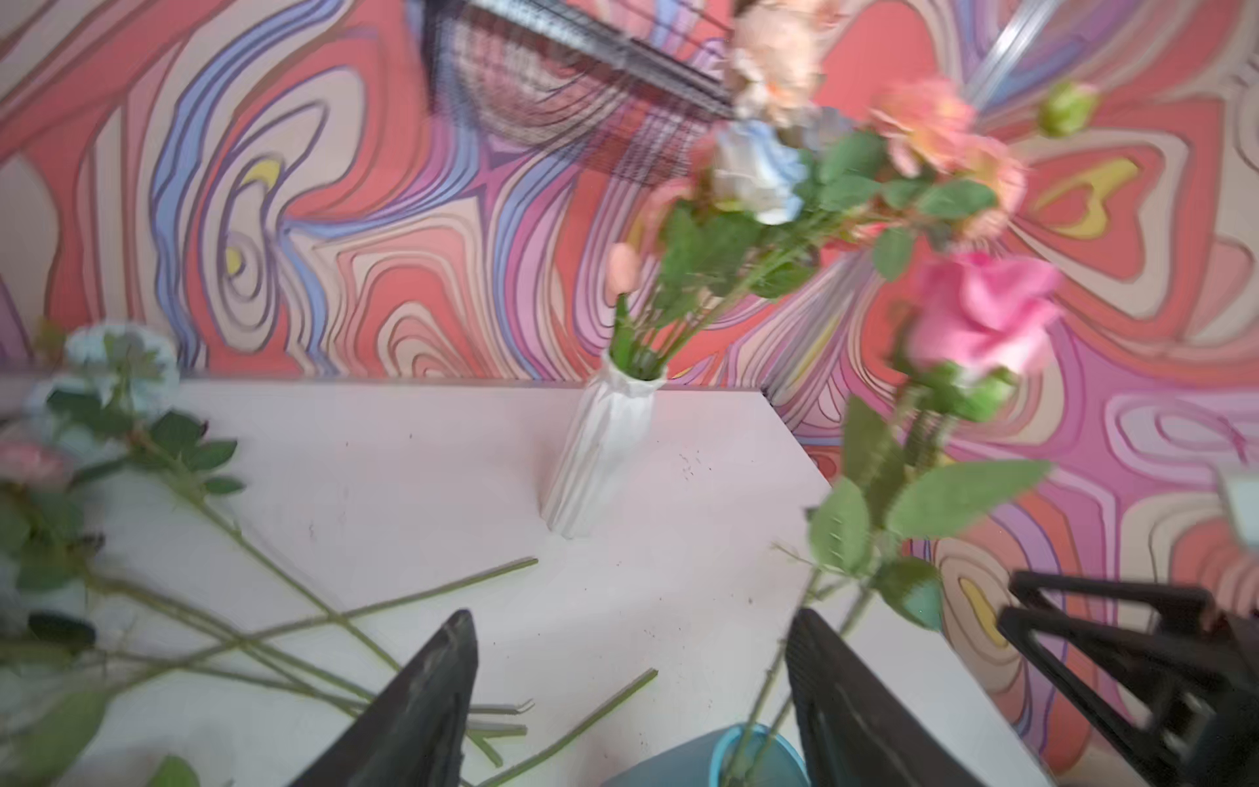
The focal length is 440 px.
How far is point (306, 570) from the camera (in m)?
0.41
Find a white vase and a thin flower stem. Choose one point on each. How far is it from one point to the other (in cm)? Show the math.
White vase: pixel (610, 427), depth: about 43.9 cm
Thin flower stem: pixel (644, 679), depth: about 45.6 cm
Offset across the image: about 24.8 cm
Depth offset = 45.6 - 43.9 = 1.7 cm
Straight-line distance = sqrt(offset across the image^2 + depth offset^2) = sqrt(24.8^2 + 1.7^2) = 24.9 cm
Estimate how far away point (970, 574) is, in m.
0.68
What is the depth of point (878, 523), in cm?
21.7
